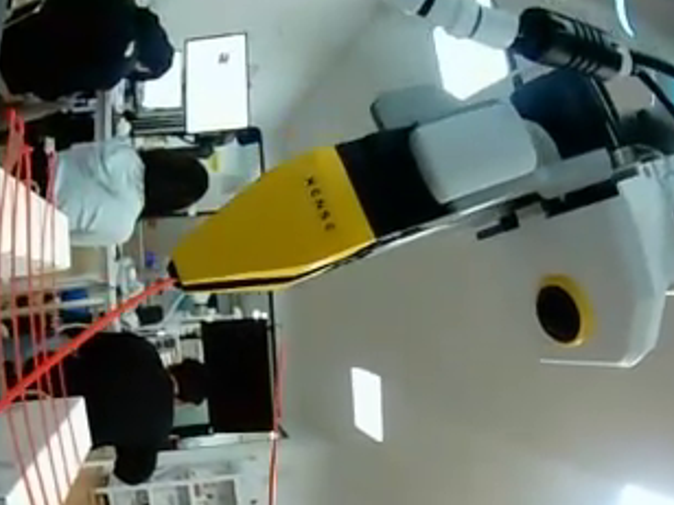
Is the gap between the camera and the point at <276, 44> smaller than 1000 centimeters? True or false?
True.
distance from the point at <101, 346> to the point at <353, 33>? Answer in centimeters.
357.6 centimeters.
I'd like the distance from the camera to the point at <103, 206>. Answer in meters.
1.241 meters.
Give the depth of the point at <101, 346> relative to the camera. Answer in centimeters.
135.6 centimeters.
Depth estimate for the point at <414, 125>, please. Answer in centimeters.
11.7 centimeters.
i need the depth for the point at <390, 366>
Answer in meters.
3.601 meters.
